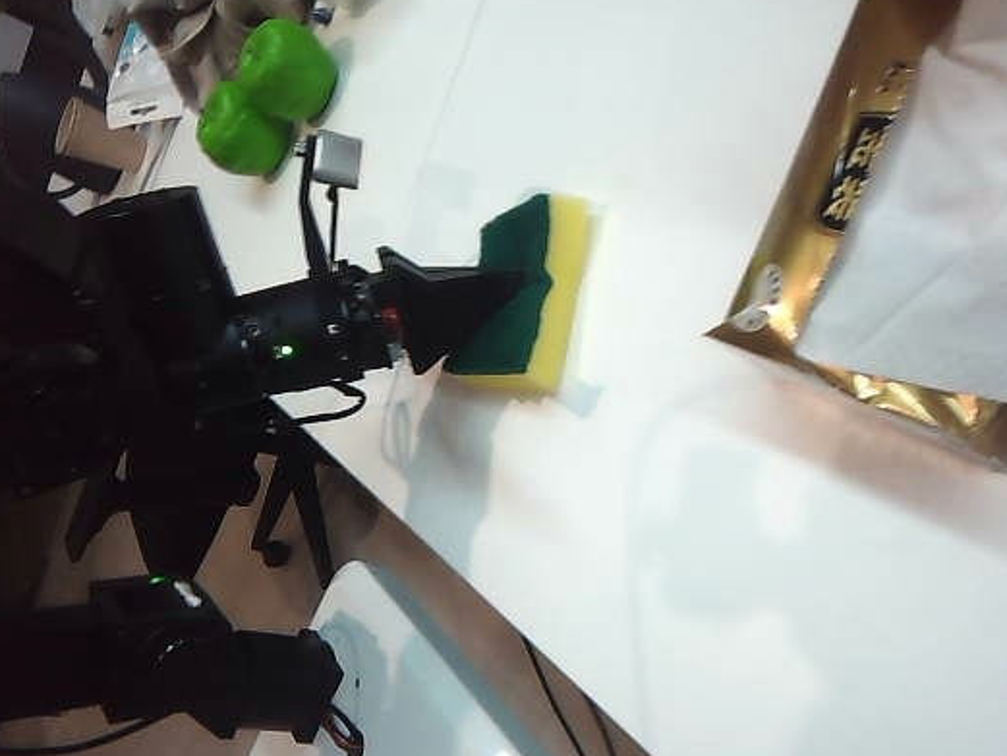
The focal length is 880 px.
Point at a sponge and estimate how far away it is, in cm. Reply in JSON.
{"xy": [540, 240], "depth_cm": 47.7}
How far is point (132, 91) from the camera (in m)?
1.23
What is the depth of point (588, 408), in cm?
44.7
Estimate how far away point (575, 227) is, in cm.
48.3
